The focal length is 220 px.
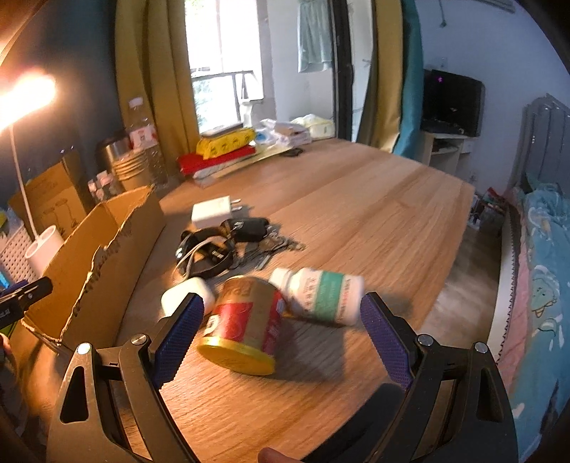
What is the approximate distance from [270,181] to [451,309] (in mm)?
1130

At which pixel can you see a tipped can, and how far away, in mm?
[246,327], 129 mm

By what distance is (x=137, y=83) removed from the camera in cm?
32.1

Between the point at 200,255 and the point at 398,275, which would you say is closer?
the point at 398,275

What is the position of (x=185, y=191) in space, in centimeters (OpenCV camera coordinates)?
(-20.4, -8.7, 42.4)

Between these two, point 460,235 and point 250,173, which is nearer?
point 460,235

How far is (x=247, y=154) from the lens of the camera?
0.499 meters

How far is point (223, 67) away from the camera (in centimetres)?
178.2

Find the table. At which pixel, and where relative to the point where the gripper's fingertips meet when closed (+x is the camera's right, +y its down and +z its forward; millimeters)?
(374, 213), offset (134, -65, 173)

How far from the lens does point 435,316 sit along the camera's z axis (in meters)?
0.838

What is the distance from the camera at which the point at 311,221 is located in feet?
0.988

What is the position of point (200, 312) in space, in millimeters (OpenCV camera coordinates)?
(-43, 41, 104)

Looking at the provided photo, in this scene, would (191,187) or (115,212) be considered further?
(191,187)

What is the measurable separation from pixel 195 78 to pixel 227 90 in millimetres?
393

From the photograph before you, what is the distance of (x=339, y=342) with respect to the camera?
16.4 cm

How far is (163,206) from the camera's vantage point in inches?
15.11

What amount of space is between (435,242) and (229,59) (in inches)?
98.75

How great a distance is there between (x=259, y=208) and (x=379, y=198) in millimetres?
196

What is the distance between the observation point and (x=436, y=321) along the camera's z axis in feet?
2.689
